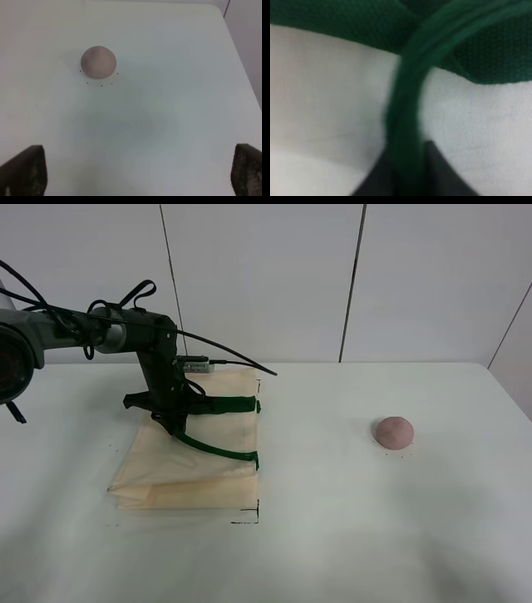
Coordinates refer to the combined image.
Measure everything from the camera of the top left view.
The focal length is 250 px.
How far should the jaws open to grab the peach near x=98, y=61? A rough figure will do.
70 mm

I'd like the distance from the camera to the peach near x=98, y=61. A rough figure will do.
460 mm

